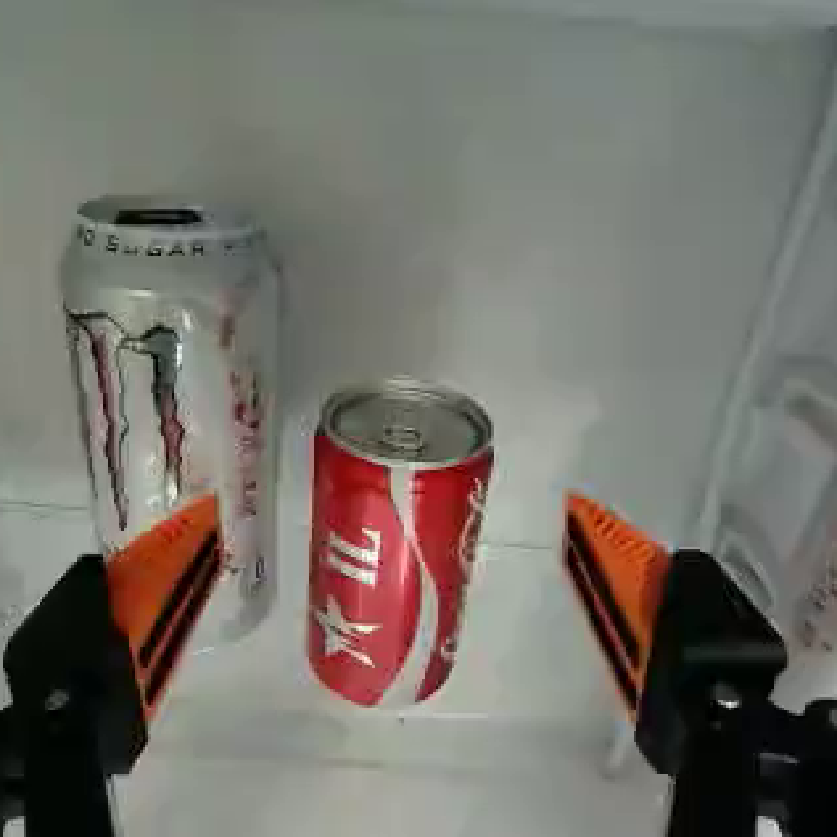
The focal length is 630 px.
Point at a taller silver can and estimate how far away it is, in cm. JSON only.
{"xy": [170, 281], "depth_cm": 17.1}
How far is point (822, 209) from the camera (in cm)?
25.4
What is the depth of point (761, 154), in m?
0.249
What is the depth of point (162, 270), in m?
0.171
